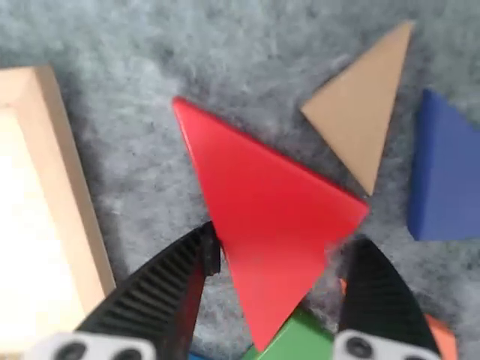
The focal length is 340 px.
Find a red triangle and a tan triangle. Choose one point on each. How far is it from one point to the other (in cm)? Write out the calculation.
Red triangle: at (269, 210), depth ≈ 10.5 cm
Tan triangle: at (364, 121), depth ≈ 9.4 cm
Offset across the image ≈ 3.6 cm
Depth offset = 10.5 - 9.4 = 1.1 cm
Straight-line distance = √(offset across the image² + depth offset²) = √(3.6² + 1.1²) = 3.8 cm
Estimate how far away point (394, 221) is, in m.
0.11
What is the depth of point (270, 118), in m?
0.10
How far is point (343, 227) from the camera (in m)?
0.11
